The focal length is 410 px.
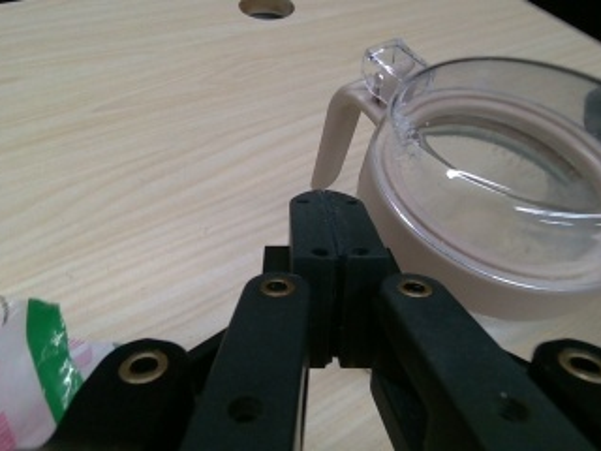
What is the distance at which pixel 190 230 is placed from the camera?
0.686 feet

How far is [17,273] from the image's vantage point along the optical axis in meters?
0.19

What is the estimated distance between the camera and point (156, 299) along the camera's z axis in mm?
184

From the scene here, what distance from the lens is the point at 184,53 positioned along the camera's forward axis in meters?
0.30

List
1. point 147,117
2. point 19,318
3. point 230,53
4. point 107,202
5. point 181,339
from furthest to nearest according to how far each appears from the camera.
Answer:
point 230,53 → point 147,117 → point 107,202 → point 181,339 → point 19,318

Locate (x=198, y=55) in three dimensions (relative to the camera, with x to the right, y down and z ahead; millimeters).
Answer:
(-78, -129, 306)

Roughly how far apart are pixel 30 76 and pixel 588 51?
1.482ft

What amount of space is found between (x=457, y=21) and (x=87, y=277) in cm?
37.3

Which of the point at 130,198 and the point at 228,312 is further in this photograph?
the point at 130,198

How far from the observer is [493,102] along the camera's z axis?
0.11 meters

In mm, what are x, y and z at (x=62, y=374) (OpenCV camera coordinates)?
(-59, 37, 99)

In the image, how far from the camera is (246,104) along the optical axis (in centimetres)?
27.4

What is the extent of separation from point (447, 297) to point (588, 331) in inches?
6.59

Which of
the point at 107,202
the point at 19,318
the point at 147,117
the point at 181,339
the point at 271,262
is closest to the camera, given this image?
the point at 271,262

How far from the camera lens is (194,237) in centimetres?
20.6

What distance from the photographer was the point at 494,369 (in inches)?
2.20

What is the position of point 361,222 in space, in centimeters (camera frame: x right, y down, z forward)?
(1.4, -0.1, 9.6)

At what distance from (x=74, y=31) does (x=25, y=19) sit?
0.143 feet

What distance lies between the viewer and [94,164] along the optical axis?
231mm

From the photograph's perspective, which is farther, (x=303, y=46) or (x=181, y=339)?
(x=303, y=46)

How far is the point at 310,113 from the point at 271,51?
79mm

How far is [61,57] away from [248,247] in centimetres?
21.7

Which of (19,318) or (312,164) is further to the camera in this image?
(312,164)
